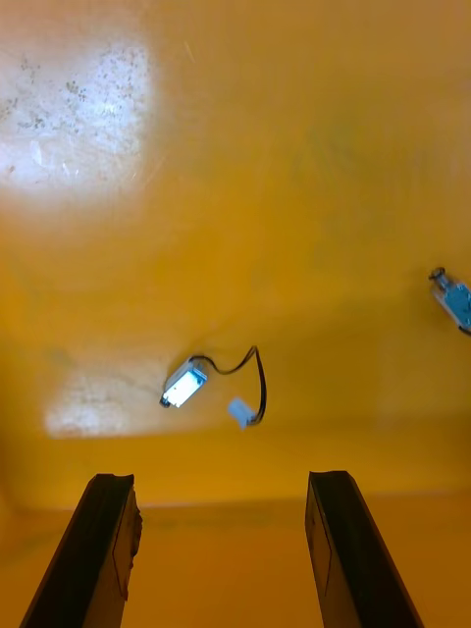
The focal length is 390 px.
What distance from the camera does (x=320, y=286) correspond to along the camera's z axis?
0.168 m

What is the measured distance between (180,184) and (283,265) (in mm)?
54

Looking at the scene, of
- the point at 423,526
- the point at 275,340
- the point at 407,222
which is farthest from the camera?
the point at 423,526

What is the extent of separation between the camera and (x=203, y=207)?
156mm

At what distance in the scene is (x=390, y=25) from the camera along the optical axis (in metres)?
0.132

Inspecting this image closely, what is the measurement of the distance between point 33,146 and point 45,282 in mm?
55

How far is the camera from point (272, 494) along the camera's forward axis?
21.4 cm

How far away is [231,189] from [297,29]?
0.193 ft

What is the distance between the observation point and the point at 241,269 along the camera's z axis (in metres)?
0.165

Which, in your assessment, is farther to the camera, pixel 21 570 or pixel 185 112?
pixel 21 570

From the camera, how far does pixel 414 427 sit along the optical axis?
0.645 feet

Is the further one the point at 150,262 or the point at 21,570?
the point at 21,570

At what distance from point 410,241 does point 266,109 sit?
0.261 feet

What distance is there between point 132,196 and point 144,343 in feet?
0.217

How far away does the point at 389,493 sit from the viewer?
0.701 feet

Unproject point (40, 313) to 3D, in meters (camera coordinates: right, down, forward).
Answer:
(-0.083, 0.004, 0.173)

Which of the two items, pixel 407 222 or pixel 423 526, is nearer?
pixel 407 222

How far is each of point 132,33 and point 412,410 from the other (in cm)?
20.3

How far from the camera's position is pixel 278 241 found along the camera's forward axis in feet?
0.527

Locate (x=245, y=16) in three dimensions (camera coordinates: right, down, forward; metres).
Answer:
(0.007, -0.099, 0.131)

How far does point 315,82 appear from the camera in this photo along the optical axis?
0.139 metres

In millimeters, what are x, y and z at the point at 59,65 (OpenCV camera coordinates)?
(-60, -86, 136)

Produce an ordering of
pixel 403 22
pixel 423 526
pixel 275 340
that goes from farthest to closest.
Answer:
pixel 423 526 → pixel 275 340 → pixel 403 22
